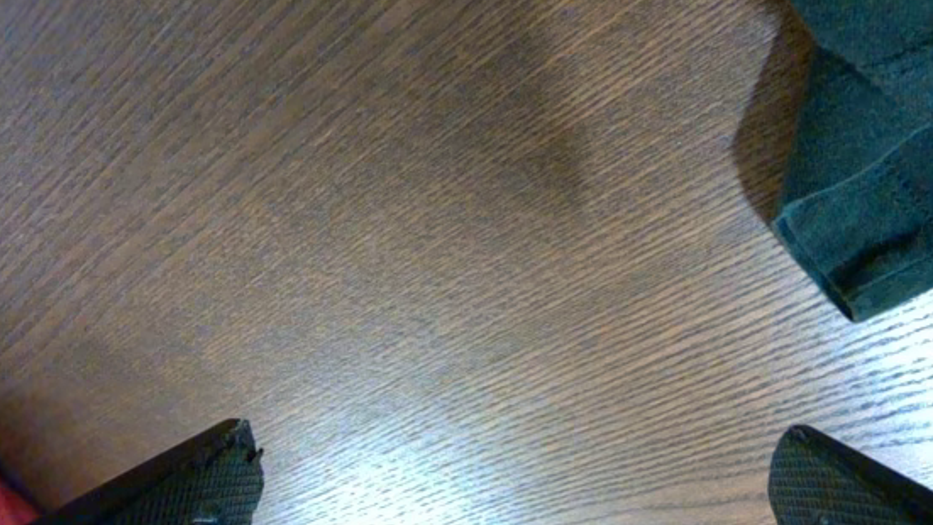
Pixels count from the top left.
| lateral move to align with the red fabric at <5, 512> | 22.3 centimeters to the left |
| the dark garment at <920, 198> from fingertips, gripper axes | 9.2 centimeters to the right / 3.0 centimeters up / 4.6 centimeters forward |
| forward gripper travel left to the red fabric at <5, 512> | 9.6 centimeters |
| the red fabric at <5, 512> vertical alignment error from the gripper's centerline, hand camera | 13.3 centimeters down |
